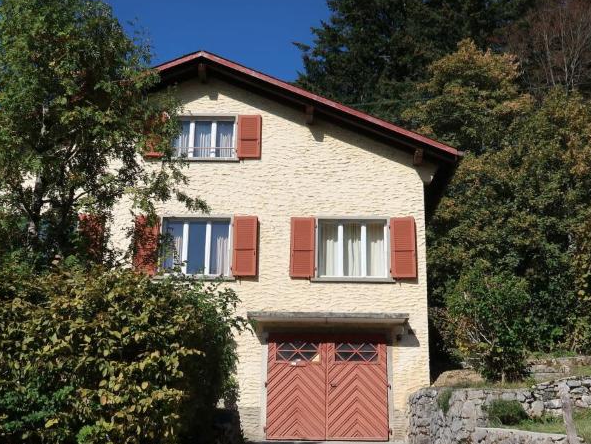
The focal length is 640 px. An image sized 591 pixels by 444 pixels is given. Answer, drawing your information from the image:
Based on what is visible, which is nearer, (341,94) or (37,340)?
(37,340)

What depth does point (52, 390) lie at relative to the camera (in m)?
5.32

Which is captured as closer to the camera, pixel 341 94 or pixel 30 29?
pixel 30 29

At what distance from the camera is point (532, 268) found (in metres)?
20.6

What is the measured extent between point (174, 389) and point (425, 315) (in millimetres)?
9543

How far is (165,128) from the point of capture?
8529mm

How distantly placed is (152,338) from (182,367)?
16.2 inches

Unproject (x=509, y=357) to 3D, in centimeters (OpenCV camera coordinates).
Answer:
(411, 260, 1233)

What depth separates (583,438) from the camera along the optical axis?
7.57 meters

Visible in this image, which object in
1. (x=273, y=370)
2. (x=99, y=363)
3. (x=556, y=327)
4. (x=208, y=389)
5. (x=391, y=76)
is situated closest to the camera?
(x=99, y=363)

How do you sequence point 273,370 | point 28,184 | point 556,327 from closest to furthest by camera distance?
point 28,184 < point 273,370 < point 556,327

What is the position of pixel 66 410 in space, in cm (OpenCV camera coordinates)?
(-187, 154, 524)

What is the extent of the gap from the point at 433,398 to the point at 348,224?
4543 mm

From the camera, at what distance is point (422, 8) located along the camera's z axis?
98.5 feet

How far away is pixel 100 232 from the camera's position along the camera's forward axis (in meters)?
8.18

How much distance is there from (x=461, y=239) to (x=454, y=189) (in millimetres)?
2261

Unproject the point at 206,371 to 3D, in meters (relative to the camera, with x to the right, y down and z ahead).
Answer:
(-0.93, 1.56, 6.68)

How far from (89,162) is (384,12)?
89.6 feet

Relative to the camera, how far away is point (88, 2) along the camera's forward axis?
8.17 metres

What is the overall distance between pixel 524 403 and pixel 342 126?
25.0 ft

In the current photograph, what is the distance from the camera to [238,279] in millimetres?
14105

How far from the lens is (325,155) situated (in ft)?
49.8

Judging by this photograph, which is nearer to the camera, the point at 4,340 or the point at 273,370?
the point at 4,340
